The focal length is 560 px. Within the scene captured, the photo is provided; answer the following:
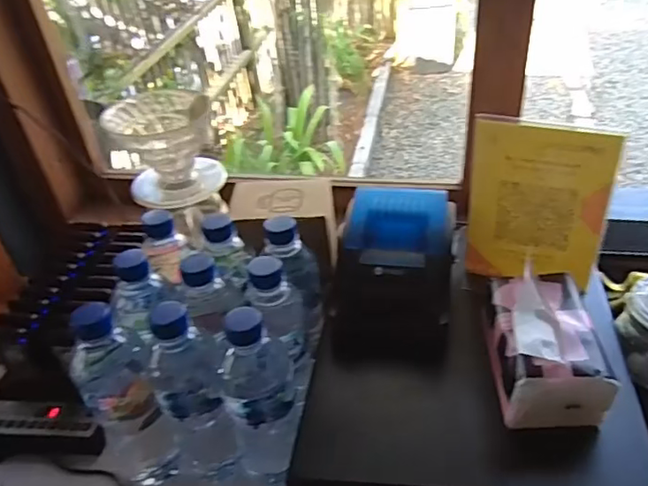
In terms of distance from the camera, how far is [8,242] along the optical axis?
88.2 cm

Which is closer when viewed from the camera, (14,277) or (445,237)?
(445,237)

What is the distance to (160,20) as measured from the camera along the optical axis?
2.558m

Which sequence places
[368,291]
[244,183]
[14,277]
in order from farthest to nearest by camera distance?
[14,277] > [244,183] > [368,291]

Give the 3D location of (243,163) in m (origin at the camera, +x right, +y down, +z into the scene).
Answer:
(-0.335, -0.342, 2.454)

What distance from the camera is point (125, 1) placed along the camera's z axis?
231.7 cm

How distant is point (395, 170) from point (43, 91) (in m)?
2.208

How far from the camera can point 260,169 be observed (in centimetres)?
249.2

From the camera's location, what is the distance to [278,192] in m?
0.683

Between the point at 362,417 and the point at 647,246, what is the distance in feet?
2.524

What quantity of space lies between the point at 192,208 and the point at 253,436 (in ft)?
0.864

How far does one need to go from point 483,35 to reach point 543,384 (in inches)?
17.60

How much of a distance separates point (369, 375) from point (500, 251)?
8.54 inches

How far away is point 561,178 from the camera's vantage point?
570 millimetres

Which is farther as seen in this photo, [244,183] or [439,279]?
[244,183]

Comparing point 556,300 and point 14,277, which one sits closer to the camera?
point 556,300

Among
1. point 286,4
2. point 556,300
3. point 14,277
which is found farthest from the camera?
point 286,4

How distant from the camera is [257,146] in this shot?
8.272 ft

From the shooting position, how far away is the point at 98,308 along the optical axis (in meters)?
0.499

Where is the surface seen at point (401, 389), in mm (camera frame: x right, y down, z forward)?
(82, 152, 577)

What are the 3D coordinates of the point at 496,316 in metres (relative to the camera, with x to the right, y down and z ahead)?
(0.171, 0.073, 0.540)

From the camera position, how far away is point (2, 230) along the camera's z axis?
873 mm

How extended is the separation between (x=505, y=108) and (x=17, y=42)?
2.197 feet
